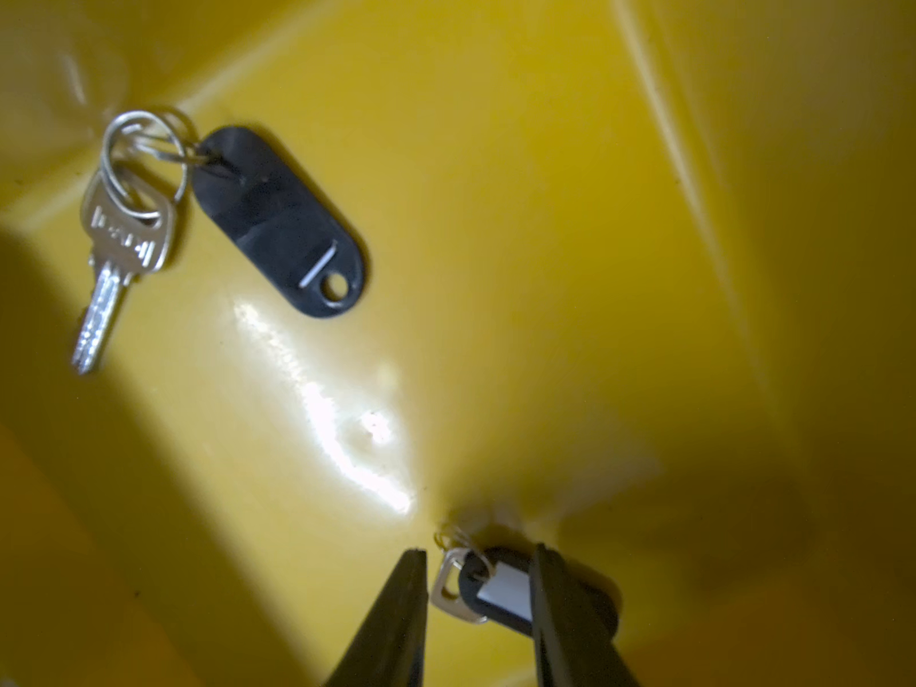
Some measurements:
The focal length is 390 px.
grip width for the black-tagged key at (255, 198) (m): 0.02
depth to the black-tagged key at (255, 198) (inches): 4
